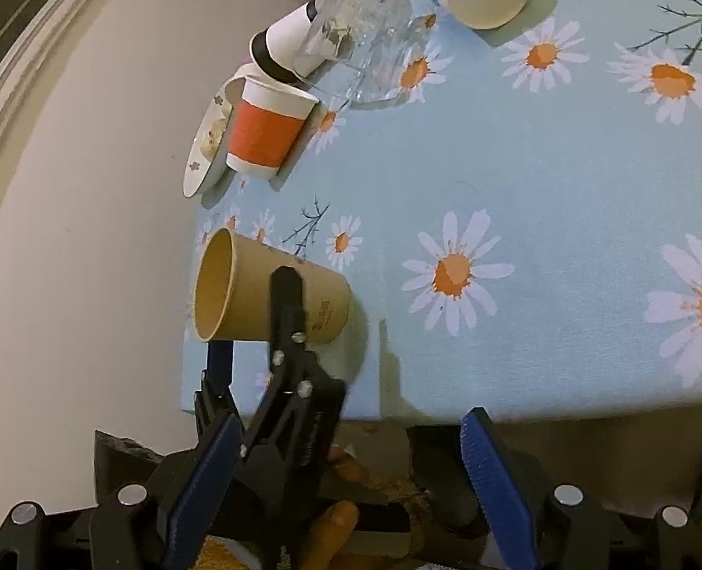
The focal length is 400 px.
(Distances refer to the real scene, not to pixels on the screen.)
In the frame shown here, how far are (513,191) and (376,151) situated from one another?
0.12 m

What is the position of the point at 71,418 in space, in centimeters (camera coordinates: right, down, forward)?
(-55.9, 25.3, 62.1)

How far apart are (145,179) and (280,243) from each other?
2.233 feet

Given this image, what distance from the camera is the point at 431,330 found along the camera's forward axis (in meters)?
0.20

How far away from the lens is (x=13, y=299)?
59.2 centimetres

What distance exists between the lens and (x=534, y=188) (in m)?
0.17

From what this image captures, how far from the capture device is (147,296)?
0.79 metres

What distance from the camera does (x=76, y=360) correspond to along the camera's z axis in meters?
0.66

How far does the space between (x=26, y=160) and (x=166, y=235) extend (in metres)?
0.41

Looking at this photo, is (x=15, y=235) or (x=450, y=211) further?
(x=15, y=235)

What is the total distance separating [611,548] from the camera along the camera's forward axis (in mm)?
56

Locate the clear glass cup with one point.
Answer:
[360,38]

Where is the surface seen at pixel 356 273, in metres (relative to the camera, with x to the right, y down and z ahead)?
(0.004, -0.008, 0.264)

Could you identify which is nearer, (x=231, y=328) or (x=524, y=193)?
(x=524, y=193)

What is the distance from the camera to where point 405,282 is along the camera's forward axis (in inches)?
8.98

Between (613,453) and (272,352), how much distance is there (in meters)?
0.51

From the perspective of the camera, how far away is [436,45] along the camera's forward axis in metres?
0.24

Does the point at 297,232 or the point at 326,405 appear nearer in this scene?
the point at 326,405
